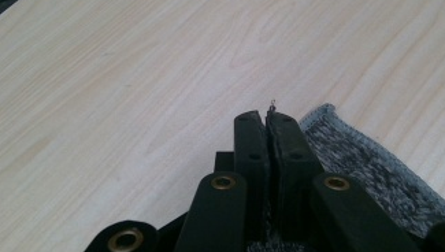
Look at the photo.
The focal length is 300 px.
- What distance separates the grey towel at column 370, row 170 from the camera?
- The grey towel at column 370, row 170 sits about 14.9 cm away.
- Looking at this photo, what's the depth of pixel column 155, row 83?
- Roughly 19.4 cm.
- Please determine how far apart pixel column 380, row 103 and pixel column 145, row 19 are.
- Straight line: 16.5 cm.
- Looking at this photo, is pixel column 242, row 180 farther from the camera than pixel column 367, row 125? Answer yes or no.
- No.
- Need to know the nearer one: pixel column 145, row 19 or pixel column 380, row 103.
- Pretty sure it's pixel column 380, row 103.
